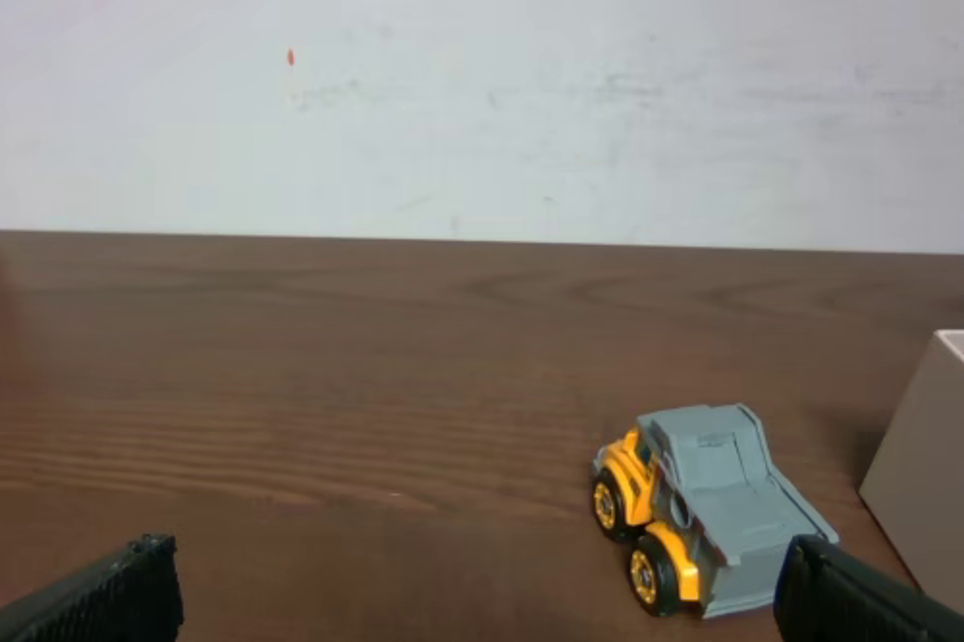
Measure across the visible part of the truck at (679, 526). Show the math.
Physical size ≈ 7.7 cm
Endpoints: (626, 562), (772, 464)
Apparent size = √((772 - 626)² + (562 - 464)²) = 176 px
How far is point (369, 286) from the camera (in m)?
0.54
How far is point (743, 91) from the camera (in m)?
0.52
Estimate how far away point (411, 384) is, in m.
0.42
